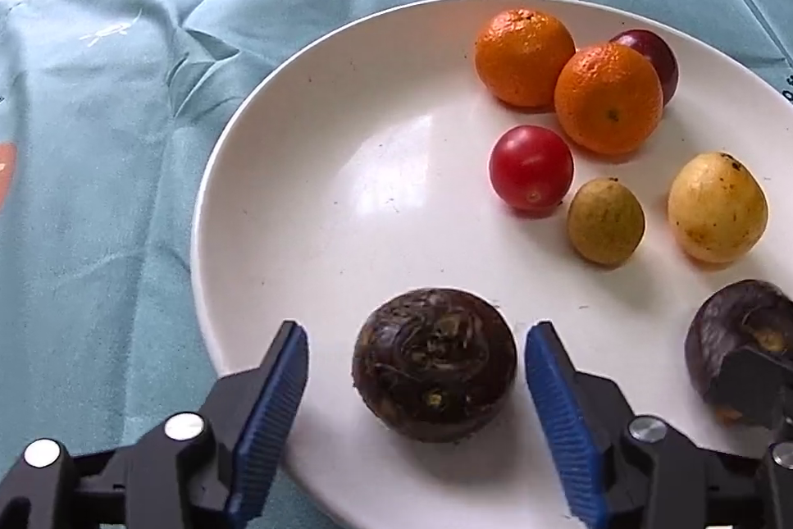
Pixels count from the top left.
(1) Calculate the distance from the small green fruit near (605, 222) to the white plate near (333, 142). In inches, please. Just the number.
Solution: 4.2
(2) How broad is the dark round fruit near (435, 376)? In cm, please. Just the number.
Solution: 4.1
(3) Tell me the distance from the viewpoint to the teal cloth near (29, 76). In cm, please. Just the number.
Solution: 23.7
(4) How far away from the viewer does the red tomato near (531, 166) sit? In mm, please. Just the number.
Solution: 168
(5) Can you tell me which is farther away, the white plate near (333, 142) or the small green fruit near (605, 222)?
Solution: white plate
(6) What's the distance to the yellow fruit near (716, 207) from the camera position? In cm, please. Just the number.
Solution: 14.6
